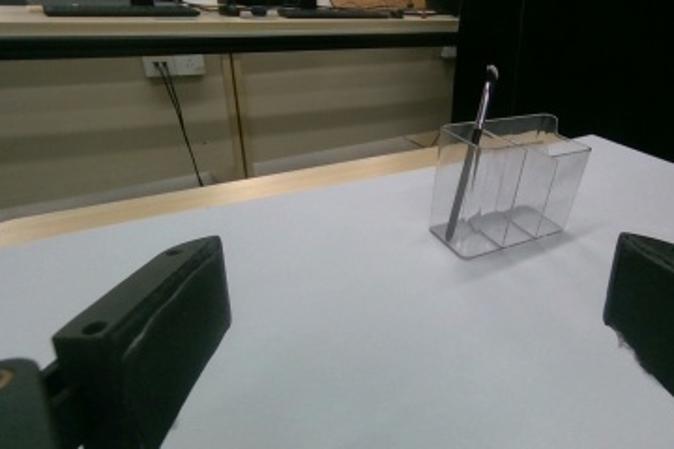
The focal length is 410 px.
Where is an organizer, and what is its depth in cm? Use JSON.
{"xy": [506, 180], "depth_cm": 31.9}
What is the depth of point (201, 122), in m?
1.378
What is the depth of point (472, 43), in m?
1.360
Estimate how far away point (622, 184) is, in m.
0.500
